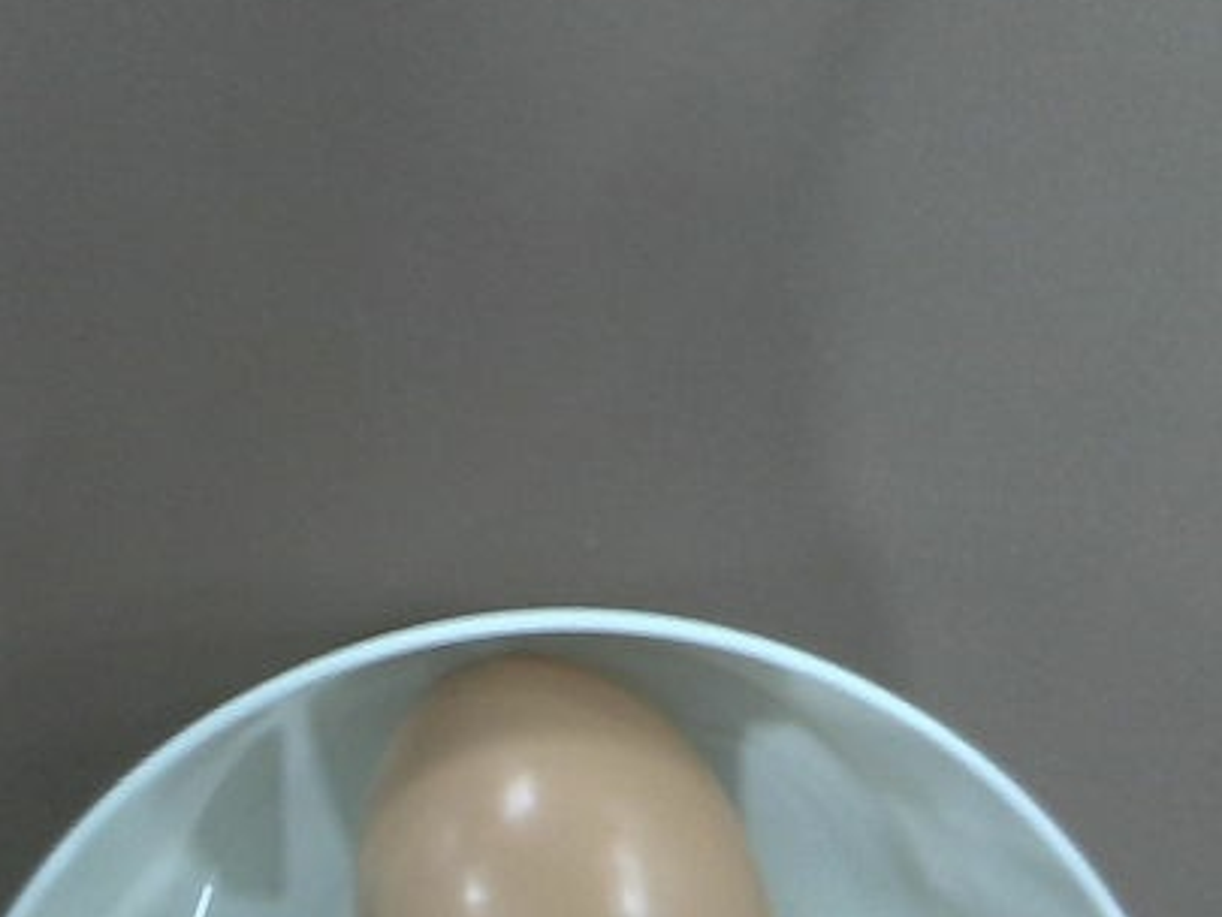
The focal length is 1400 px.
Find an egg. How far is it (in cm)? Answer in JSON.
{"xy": [547, 831], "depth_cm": 13.6}
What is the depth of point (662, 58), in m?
0.173
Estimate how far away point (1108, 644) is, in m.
0.173
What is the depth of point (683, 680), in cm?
16.0
